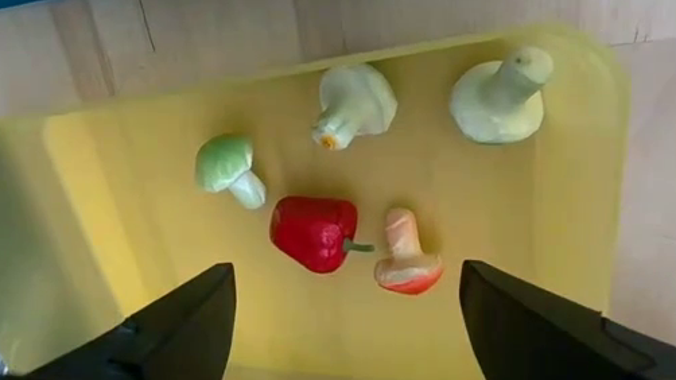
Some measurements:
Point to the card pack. Not in view
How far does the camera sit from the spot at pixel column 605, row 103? 15.4 cm
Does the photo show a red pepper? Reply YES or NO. YES
